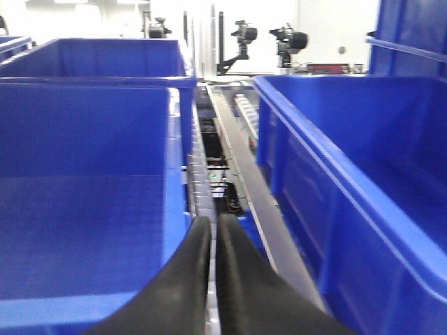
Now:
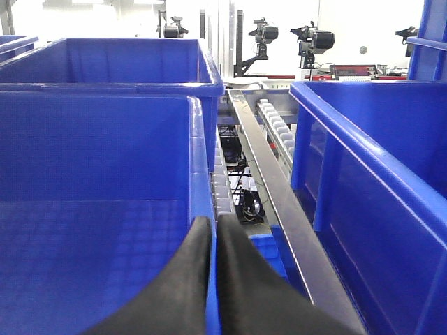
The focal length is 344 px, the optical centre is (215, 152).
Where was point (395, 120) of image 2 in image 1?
[341, 107]
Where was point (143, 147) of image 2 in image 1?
[130, 130]
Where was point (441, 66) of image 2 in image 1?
[395, 63]
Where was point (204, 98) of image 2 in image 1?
[182, 89]
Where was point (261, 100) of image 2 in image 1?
[237, 95]
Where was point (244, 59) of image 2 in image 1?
[226, 59]
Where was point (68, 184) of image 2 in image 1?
[67, 163]
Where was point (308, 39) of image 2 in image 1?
[285, 40]
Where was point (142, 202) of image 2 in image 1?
[130, 177]
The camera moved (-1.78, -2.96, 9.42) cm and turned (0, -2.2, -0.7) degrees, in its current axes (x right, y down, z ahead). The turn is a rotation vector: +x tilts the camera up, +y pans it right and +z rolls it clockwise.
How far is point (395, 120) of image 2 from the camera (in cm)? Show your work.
Same point in image 1: (341, 107)
Lens distortion: small
Corrected for the turn = (341, 107) rotated by (0, 2.2, 0.7) degrees = (357, 108)
Disparity in x = 357 - 395 = -38 px
Pixels from centre = 357 - 215 = 142 px
Depth = (focal length * move right - pixels from centre * move ahead) / disparity = (344 * (-1.78) - 142 * 9.42) / (-38) = (-612.32 - 1337.64) / (-38) = -1949.96 / (-38) = 51.3 cm
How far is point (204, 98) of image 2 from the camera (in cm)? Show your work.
Same point in image 1: (182, 89)
Lens distortion: small
Corrected for the turn = (182, 89) rotated by (0, 2.2, 0.7) degrees = (196, 89)
Disparity in y = 89 - 98 = -9 px, too small to triangulate
Estimated depth ~ 45.8 cm
